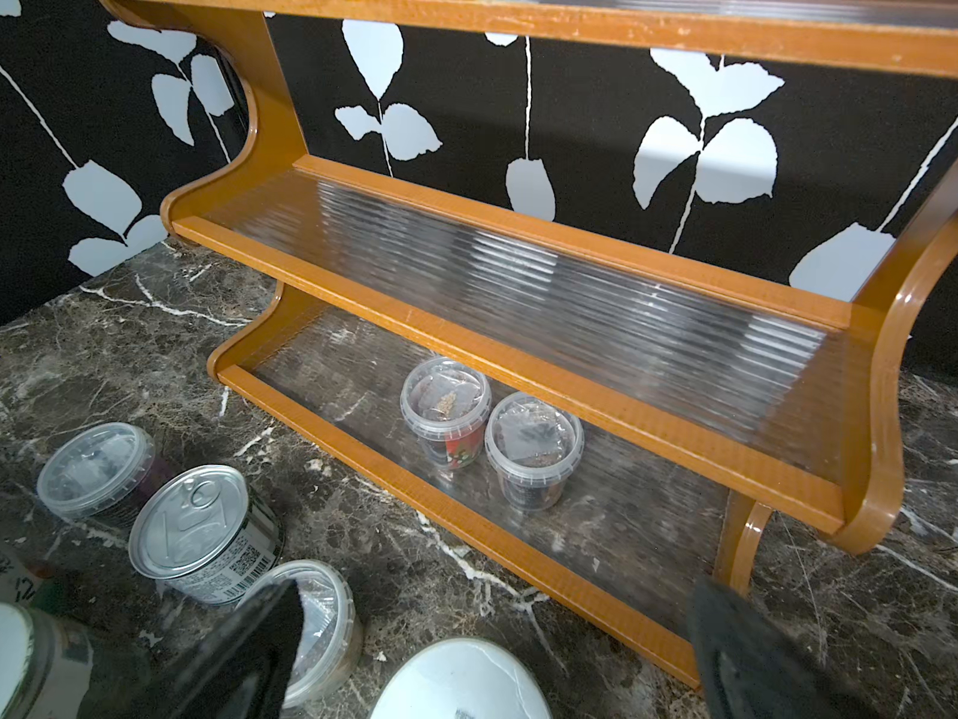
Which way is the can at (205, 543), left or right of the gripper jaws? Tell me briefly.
Confirmed: left.
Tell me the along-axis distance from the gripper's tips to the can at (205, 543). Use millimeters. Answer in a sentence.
The can at (205, 543) is 125 mm ahead.
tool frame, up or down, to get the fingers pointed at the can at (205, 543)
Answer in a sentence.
It's down in the gripper's frame.
